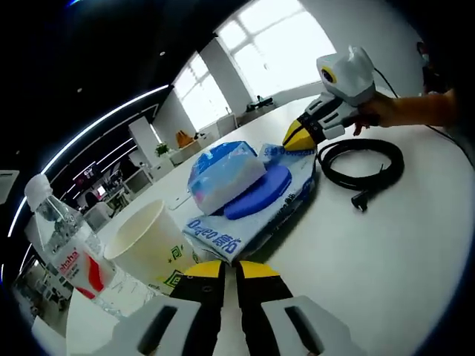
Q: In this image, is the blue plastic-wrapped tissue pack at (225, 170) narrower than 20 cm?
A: yep
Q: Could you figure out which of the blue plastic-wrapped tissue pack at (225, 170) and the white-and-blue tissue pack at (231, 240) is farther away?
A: the blue plastic-wrapped tissue pack
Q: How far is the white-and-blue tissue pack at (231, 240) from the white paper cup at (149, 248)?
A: approximately 6.9 cm
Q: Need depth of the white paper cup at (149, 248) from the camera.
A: approximately 8.9 cm
